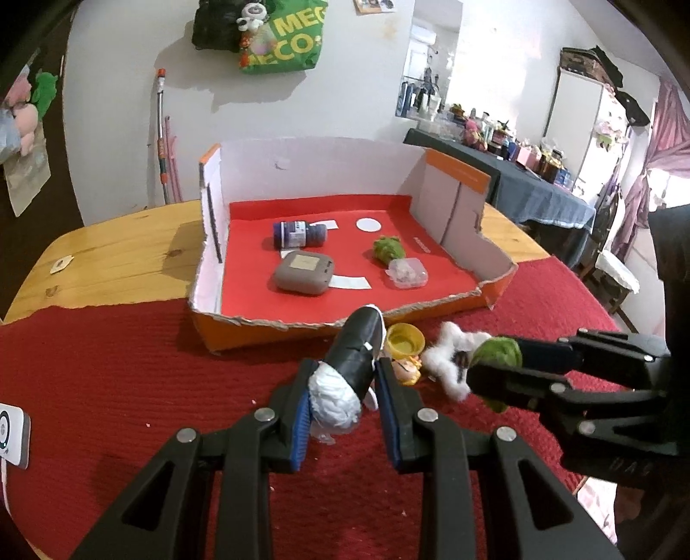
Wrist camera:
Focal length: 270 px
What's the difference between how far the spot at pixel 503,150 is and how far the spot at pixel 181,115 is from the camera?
11.8 inches
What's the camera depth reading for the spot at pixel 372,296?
9.4 inches
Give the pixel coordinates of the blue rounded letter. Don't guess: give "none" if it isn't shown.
none
